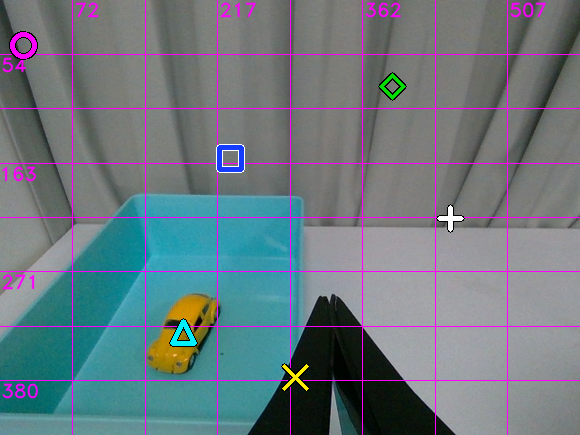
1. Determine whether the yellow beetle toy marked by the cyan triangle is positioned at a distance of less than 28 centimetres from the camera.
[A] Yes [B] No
B
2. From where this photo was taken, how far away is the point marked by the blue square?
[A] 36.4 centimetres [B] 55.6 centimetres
B
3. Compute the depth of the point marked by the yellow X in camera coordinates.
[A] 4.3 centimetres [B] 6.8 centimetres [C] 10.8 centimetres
B
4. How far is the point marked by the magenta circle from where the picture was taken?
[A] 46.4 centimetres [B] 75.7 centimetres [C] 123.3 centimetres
A
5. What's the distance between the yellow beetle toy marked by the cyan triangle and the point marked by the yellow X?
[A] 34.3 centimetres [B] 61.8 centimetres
A
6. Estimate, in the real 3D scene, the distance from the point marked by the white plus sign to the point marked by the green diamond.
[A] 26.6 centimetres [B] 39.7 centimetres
A
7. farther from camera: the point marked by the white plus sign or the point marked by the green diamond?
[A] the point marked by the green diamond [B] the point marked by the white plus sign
B
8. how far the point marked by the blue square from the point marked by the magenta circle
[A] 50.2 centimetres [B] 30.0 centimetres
B
